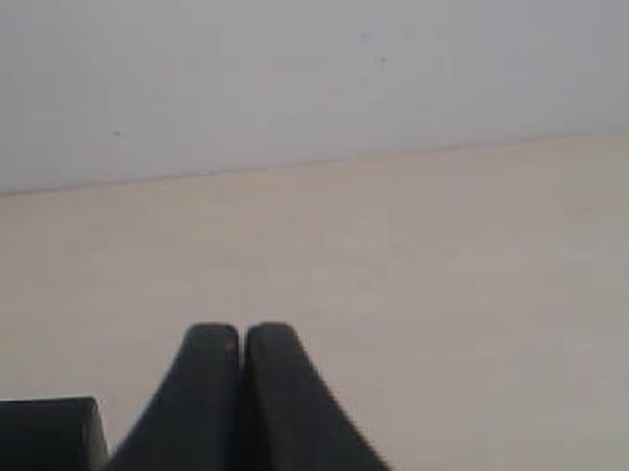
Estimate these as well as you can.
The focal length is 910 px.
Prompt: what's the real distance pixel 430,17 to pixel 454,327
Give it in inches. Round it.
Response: It's about 9 inches.

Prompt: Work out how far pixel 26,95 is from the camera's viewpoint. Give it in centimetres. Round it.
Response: Maybe 65 centimetres.

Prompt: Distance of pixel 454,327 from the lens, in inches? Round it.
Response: It's about 20 inches away.

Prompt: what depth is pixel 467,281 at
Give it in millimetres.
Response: It's about 548 millimetres away.

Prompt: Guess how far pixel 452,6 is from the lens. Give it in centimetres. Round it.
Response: Maybe 63 centimetres.

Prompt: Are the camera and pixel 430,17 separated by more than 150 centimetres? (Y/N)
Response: N

